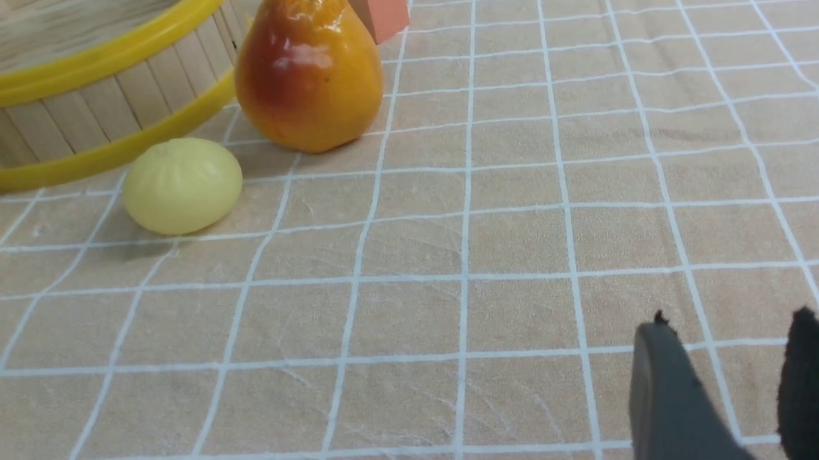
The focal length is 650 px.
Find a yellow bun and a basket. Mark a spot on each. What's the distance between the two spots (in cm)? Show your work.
Yellow bun: at (182, 184), depth ≈ 30.9 cm
Basket: at (108, 93), depth ≈ 35.3 cm
Offset across the image ≈ 7.8 cm
Depth offset = 35.3 - 30.9 = 4.4 cm
Total distance = √(offset across the image² + depth offset²) = √(7.8² + 4.4²) = 9.0 cm
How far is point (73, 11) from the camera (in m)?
0.471
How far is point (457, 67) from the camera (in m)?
0.417
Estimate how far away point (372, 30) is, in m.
0.445
